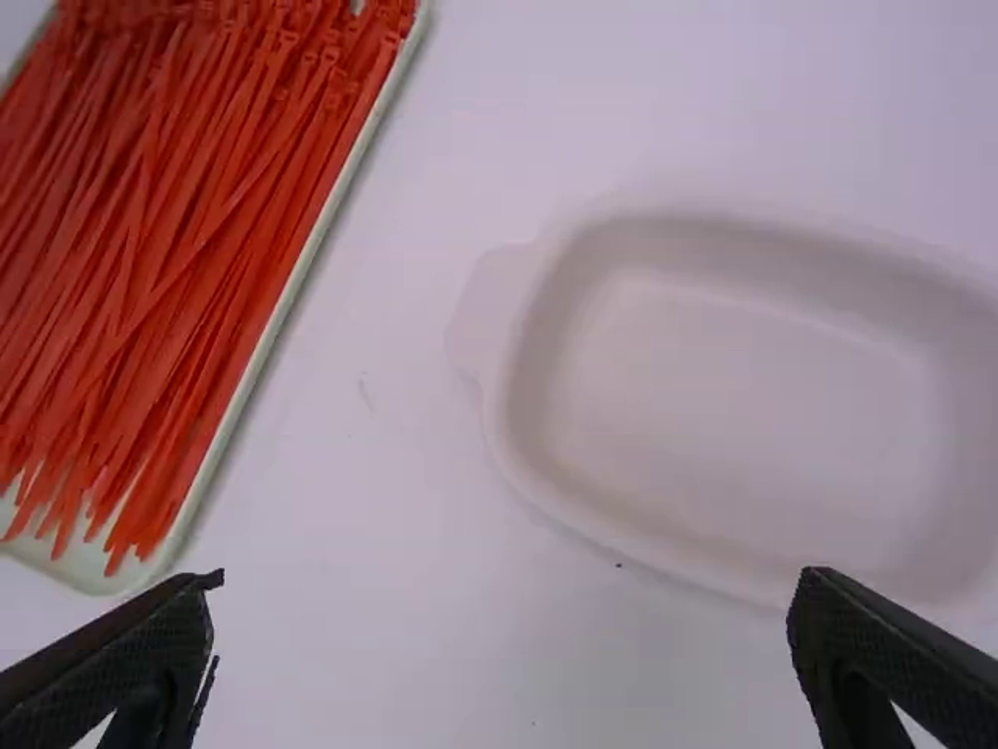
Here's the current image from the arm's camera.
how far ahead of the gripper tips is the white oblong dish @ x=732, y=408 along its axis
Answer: 15.7 cm
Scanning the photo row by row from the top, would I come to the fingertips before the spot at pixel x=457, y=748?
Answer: Yes
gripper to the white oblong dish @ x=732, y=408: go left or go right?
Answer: Right
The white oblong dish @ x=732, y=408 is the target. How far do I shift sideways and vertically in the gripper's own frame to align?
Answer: Right 9.6 cm / down 5.0 cm
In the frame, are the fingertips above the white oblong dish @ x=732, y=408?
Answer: No
